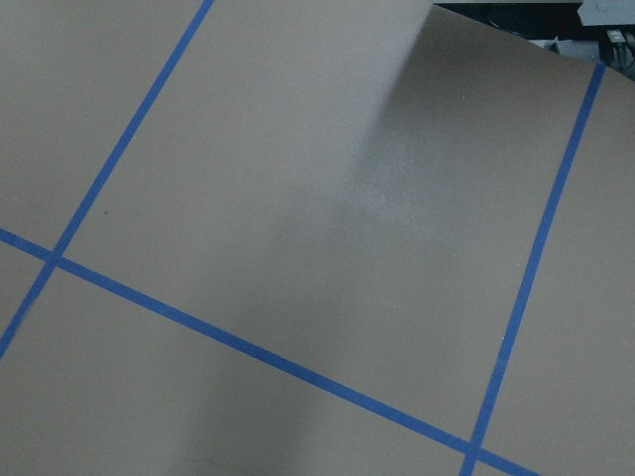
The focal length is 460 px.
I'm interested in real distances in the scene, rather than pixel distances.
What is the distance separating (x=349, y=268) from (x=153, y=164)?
211 mm

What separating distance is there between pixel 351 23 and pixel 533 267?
30.7 centimetres

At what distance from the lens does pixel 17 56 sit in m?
0.46

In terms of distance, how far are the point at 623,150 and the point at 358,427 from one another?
1.230ft

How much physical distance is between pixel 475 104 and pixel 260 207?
24.1cm

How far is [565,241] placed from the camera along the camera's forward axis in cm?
43.3

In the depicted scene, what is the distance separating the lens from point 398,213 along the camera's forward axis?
43.4 centimetres

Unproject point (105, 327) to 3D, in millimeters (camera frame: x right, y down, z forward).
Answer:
(-185, 80, 400)

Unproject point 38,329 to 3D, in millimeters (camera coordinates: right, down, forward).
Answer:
(-243, 81, 397)

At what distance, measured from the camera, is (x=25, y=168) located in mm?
431

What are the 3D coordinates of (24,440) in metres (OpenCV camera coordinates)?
(-0.243, 0.169, 0.376)

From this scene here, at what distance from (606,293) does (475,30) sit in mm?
295

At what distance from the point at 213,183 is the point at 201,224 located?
0.04 metres

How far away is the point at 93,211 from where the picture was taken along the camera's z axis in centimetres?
42.4

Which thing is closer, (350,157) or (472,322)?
(472,322)

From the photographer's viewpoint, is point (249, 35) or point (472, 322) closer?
point (472, 322)

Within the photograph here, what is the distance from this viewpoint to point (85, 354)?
39.4 centimetres

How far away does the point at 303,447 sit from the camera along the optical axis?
0.38 metres

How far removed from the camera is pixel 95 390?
388 millimetres

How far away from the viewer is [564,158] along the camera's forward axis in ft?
1.49

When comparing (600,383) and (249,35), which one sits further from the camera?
(249,35)
